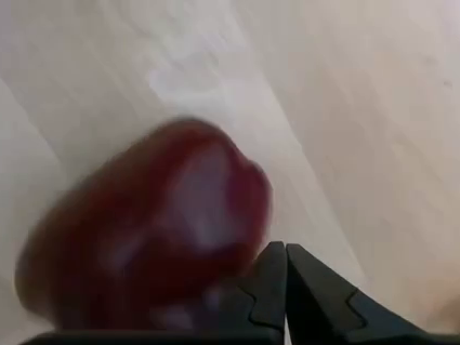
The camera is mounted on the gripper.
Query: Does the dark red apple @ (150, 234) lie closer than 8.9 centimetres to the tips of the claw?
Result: yes
